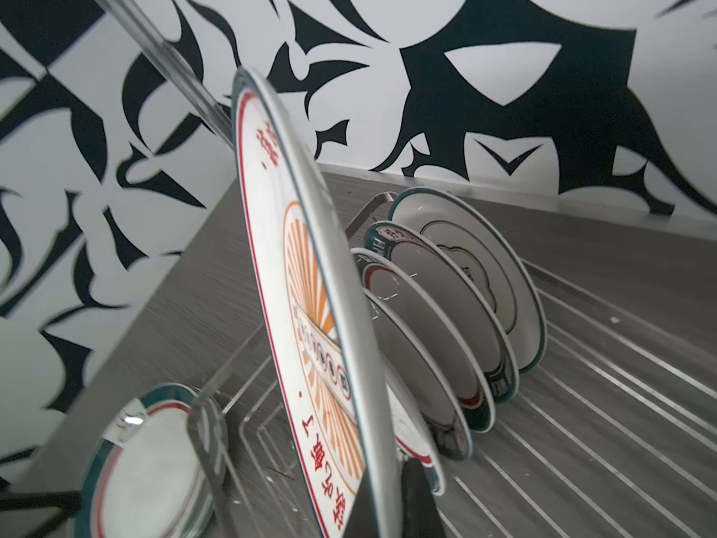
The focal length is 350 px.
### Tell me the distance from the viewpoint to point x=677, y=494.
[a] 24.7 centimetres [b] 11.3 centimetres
a

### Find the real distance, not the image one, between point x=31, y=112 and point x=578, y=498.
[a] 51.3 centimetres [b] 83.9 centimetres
b

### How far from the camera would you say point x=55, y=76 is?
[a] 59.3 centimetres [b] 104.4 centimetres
a

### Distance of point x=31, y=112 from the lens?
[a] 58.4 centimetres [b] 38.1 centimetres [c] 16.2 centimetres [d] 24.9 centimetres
a

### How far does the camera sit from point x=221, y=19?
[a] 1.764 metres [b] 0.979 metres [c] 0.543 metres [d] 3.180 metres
c

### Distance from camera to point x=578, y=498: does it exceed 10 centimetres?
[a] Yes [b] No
a

